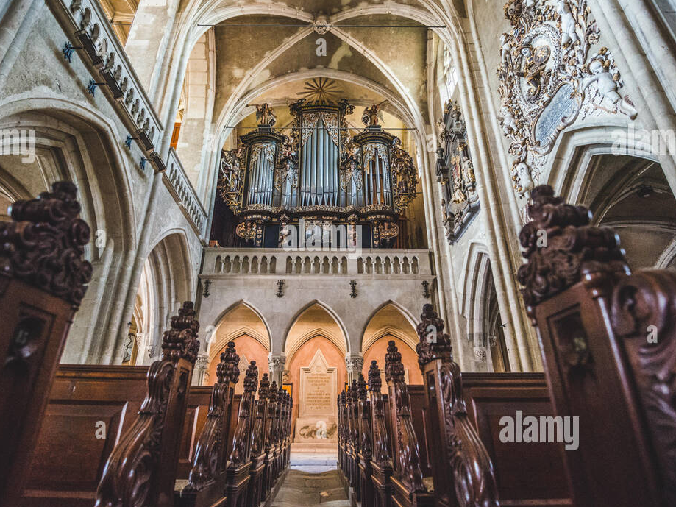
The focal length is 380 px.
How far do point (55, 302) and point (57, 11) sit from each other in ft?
15.8

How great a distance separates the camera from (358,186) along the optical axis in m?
11.8

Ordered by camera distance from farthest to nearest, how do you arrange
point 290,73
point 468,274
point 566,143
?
point 290,73, point 468,274, point 566,143

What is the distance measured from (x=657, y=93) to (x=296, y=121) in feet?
35.7

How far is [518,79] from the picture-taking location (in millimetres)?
6176

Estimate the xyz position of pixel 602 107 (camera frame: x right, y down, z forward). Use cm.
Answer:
(287, -157, 441)

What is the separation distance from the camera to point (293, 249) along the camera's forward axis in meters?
10.3

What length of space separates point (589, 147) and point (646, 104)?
133cm

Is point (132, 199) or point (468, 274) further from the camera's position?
point (468, 274)

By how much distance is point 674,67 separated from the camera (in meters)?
3.49

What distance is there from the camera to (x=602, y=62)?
4396mm

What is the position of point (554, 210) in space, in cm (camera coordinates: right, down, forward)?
(54, -10, 99)

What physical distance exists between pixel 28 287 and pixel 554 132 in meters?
5.90

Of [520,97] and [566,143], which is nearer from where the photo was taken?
[566,143]

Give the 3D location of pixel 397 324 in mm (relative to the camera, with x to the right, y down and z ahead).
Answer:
(1862, 2318, 12189)

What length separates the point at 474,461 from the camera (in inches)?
51.6

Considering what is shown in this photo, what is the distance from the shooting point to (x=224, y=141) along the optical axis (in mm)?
11740

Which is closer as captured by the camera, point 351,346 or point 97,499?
point 97,499

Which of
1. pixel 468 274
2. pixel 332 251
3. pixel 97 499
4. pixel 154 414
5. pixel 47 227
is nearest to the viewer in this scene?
pixel 47 227

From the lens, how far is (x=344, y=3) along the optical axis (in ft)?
34.2

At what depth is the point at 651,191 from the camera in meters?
6.38

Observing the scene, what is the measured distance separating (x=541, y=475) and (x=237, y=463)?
1.90 metres

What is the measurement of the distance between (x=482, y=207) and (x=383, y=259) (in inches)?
151
